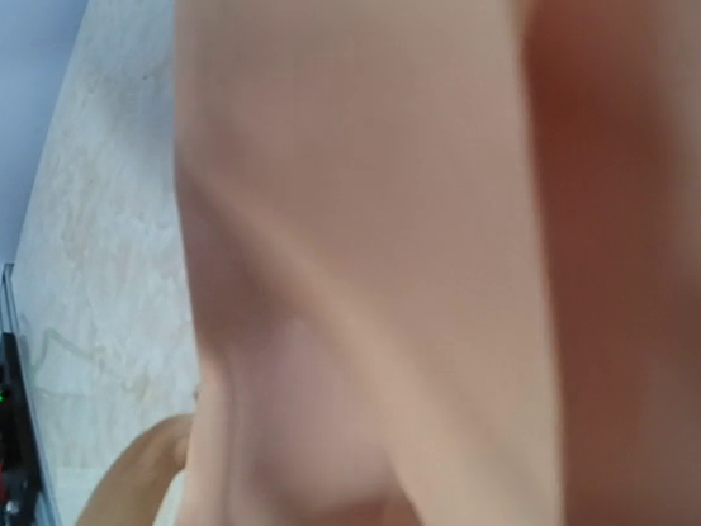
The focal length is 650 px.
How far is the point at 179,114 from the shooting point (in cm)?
27.5

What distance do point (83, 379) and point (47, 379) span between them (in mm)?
91

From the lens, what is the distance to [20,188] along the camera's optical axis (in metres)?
0.613

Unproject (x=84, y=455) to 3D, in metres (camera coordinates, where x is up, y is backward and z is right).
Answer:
(-0.104, -0.326, -0.143)

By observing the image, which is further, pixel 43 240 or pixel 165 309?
pixel 43 240

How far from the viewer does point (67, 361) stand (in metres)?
0.376

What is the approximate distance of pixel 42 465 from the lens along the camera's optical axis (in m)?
0.398

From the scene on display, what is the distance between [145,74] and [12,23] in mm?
308

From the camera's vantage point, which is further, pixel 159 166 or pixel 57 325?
pixel 57 325

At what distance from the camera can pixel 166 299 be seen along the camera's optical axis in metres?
0.261

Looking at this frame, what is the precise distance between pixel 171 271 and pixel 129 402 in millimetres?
67

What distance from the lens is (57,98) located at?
55.1cm

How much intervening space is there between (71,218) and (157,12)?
0.514ft

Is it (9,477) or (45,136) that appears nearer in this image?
(9,477)

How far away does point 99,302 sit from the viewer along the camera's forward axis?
338 mm

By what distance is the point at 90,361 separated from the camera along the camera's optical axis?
337 millimetres

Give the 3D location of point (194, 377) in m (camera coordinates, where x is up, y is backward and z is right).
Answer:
(-0.042, -0.230, -0.057)

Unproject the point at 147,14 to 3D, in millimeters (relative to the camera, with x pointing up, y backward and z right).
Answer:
(147, -360, -120)

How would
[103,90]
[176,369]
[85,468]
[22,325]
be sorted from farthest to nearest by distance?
[22,325], [103,90], [85,468], [176,369]

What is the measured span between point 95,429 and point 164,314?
0.326ft

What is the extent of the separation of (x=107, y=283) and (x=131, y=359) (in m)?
0.065

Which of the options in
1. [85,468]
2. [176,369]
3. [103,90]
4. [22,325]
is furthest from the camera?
[22,325]

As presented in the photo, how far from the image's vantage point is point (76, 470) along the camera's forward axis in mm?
336
